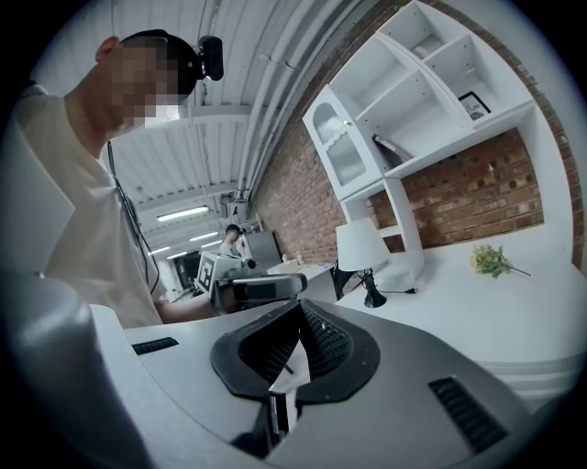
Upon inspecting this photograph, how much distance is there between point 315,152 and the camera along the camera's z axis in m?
1.248

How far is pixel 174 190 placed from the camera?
7.569ft

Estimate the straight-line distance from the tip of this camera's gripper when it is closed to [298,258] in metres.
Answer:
1.926

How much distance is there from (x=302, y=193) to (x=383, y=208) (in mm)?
994

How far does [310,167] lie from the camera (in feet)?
4.512

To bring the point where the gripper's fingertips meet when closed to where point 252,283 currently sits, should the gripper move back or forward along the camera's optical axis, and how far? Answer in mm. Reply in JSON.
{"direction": "forward", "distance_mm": 72}

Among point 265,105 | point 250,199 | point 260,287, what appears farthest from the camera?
point 250,199

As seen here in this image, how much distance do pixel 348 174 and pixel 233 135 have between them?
78.41 inches

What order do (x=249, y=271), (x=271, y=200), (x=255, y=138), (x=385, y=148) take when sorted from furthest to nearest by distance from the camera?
(x=271, y=200)
(x=255, y=138)
(x=385, y=148)
(x=249, y=271)

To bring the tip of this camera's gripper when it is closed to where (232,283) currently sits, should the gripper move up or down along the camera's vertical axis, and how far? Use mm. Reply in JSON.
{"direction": "down", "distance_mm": 24}

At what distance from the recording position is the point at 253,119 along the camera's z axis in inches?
48.26

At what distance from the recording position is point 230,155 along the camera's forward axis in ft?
6.941

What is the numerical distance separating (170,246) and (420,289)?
17.128 feet

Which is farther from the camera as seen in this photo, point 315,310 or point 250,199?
point 250,199

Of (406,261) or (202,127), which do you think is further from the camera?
(202,127)

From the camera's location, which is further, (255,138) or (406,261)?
(255,138)

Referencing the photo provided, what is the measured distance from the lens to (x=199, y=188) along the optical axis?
2.635 meters

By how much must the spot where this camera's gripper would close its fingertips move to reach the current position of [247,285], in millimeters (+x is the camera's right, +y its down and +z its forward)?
(-65, 20, 74)

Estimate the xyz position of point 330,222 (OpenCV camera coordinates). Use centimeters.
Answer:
(31.8, -11.2, 134.8)

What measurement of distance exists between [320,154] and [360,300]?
846 millimetres

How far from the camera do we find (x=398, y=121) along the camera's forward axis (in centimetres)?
53.6

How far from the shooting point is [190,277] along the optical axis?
3.476m

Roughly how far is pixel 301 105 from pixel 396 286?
1810 millimetres

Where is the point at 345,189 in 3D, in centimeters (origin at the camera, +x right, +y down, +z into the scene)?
(25.4, -24.1, 71.4)

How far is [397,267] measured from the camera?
2.290 ft

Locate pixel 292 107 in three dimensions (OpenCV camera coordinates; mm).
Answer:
(-74, -1446, 1266)

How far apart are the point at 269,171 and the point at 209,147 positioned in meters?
1.055
